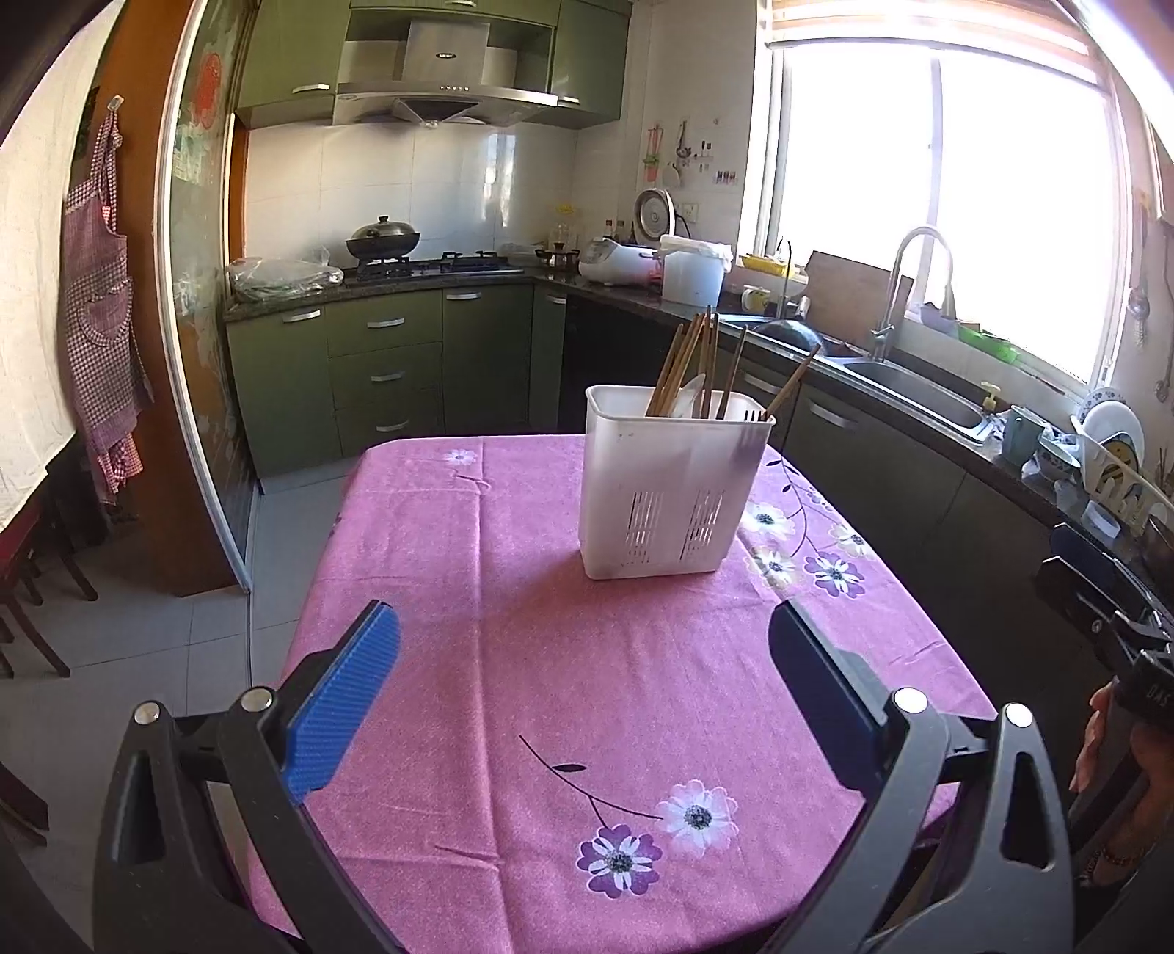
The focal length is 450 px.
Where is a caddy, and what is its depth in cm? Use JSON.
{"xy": [673, 489], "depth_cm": 34.5}
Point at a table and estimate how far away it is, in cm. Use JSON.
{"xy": [441, 558], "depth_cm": 39.6}
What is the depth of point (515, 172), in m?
1.957
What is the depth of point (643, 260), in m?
1.500
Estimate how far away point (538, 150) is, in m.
1.941
